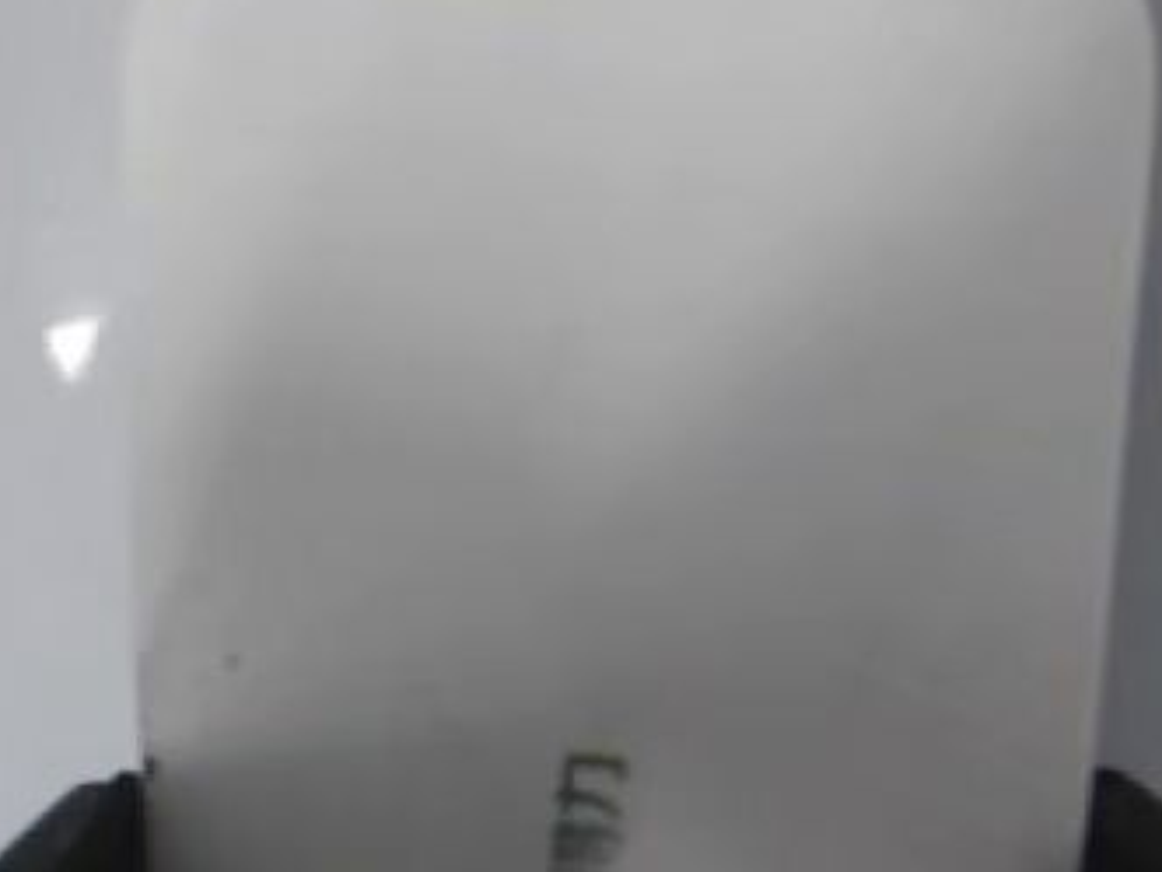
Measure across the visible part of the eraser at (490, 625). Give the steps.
Physical span ≈ 6.0 cm
Edges: (141, 625), (1104, 625)
Span in the image = 1104 − 141 = 963 px
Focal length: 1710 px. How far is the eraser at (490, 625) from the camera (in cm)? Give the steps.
Depth = focal length × physical span / span in the image = 1710 × 6.0 / 963 = 10.7 cm
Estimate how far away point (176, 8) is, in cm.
10.1
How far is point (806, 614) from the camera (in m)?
0.106
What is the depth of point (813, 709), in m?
0.107
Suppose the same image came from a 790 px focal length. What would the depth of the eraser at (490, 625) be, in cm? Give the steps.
Depth = focal length × physical span / span in the image = 790 × 6.0 / 963 = 4.9 cm
